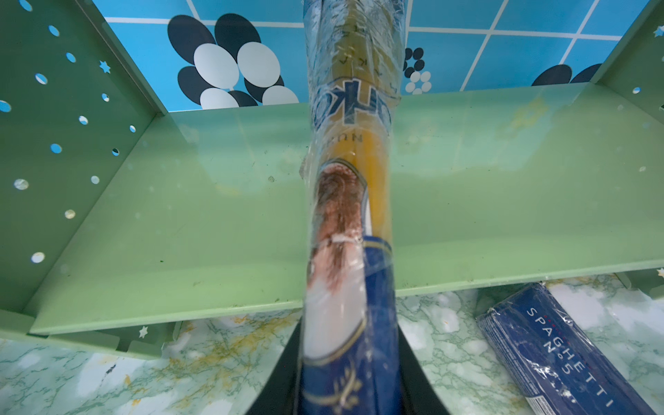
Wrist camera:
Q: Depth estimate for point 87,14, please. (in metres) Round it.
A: 0.18 m
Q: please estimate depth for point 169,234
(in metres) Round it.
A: 0.16 m
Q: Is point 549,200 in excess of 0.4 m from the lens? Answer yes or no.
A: No
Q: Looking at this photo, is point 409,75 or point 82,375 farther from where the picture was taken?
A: Point 409,75
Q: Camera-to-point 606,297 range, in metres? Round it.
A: 0.25 m
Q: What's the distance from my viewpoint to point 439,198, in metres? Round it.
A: 0.17 m
